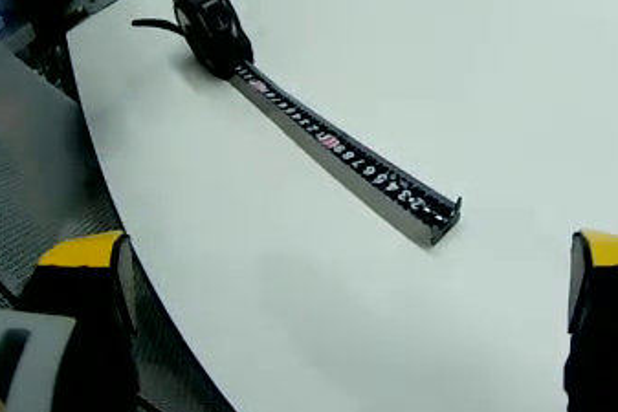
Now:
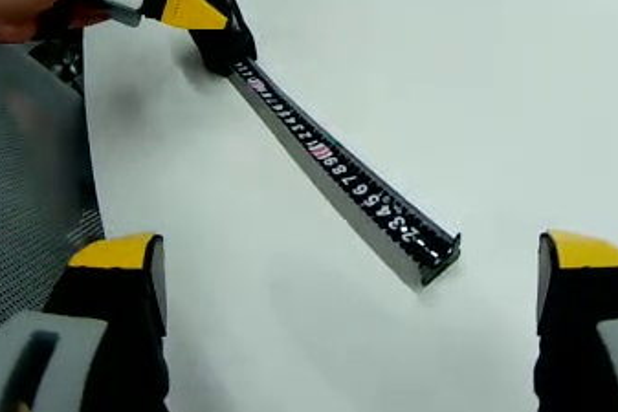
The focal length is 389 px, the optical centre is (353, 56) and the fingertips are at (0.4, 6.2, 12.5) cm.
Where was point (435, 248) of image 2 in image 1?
[442, 213]
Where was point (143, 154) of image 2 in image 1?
[150, 155]
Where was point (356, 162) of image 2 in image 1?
[363, 148]
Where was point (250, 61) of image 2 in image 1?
[248, 64]
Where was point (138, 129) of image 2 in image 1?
[142, 132]
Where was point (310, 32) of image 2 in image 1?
[302, 36]
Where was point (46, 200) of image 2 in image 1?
[61, 201]
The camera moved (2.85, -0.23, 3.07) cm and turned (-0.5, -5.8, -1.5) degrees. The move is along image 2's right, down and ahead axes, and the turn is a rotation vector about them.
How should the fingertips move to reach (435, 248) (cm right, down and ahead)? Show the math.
Match in image 1: (442, 213)
Lens distortion: large, but it has little effect on this depth
Corrected for the turn = (442, 213) rotated by (0.5, 5.8, 1.5) degrees = (480, 216)
Disparity in x = 480 - 435 = 45 px
Pixels from centre = 480 - 353 = 127 px
Depth = (focal length × move right - pixels from centre × move ahead) / disparity = (389 × 2.85 - 127 × 3.07) / 45 = (1108.65 - 389.89) / 45 = 718.76 / 45 = 16.0 cm
Right of the camera ≈ 3.7 cm
Down from the camera ≈ 8.8 cm
From the fingertips = (right, down, depth) - fingertips = (3.7, 8.8, 16.0) - (0.4, 6.2, 12.5) = (3.3, 2.6, 3.5) cm
Is that point where the fingertips would close? no
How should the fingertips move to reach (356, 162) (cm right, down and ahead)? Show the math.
Match in image 1: (363, 148)
Lens distortion: small
Corrected for the turn = (363, 148) rotated by (0.5, 5.8, 1.5) degrees = (400, 146)
Disparity in x = 400 - 356 = 44 px
Pixels from centre = 400 - 353 = 47 px
Depth = (focal length × move right - pixels from centre × move ahead) / disparity = (389 × 2.85 - 47 × 3.07) / 44 = (1108.65 - 144.29) / 44 = 964.36 / 44 = 21.9 cm
Right of the camera = (x - centre x) × depth / focal length = (356 - 353) × 21.9 / 389 = 0.2 cm
Down from the camera = (y - centre y) × depth / focal length = (162 - 56) × 21.9 / 389 = 6.0 cm
From the fingertips = (right, down, depth) - fingertips = (0.2, 6.0, 21.9) - (0.4, 6.2, 12.5) = (-0.2, -0.2, 9.4) cm
Is that point where the fingertips would close? no
